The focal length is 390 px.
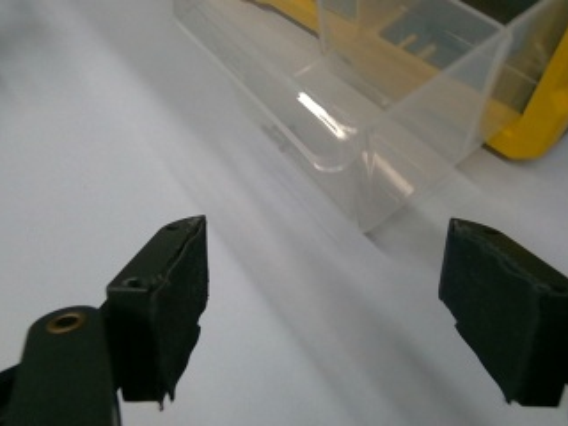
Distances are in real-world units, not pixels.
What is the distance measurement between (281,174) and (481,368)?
142 mm

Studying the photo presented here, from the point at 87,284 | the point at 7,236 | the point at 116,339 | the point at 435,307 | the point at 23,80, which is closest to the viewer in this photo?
the point at 116,339

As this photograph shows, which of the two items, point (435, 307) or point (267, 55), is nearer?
point (435, 307)

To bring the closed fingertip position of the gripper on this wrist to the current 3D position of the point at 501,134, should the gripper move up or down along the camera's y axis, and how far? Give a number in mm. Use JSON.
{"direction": "up", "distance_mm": 47}

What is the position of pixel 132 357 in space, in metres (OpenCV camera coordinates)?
(-0.026, 0.025, 0.067)

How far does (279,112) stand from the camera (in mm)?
257

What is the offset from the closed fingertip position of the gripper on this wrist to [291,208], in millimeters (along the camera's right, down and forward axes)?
(-5, -9, 107)

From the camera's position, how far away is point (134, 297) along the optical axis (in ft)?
0.21

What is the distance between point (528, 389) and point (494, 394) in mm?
105

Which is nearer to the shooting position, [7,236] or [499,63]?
[499,63]

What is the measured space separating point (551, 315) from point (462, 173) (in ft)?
0.52

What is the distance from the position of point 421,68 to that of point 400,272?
0.14 m

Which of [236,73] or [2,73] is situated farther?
[2,73]

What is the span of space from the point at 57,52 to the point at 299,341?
13.19 inches

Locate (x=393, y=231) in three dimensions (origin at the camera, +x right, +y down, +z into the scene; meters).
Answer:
(0.057, 0.010, 0.201)

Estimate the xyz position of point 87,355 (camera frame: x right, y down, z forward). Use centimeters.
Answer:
(-2.9, 2.1, 5.7)

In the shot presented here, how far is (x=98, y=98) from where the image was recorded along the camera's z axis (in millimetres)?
301

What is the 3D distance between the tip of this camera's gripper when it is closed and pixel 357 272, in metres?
0.09

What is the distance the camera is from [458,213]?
0.653 feet

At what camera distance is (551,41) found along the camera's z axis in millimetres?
159

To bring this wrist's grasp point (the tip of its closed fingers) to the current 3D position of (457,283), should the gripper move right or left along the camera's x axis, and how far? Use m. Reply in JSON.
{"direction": "right", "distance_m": 0.033}

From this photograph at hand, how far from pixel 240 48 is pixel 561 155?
0.23m

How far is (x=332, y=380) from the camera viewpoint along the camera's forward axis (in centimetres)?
17.2

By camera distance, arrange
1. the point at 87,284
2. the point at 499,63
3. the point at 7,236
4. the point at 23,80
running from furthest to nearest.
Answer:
the point at 23,80
the point at 7,236
the point at 87,284
the point at 499,63

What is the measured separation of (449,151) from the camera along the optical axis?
0.625 ft

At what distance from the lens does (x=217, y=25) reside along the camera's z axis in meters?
0.32

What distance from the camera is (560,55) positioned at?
0.532 feet
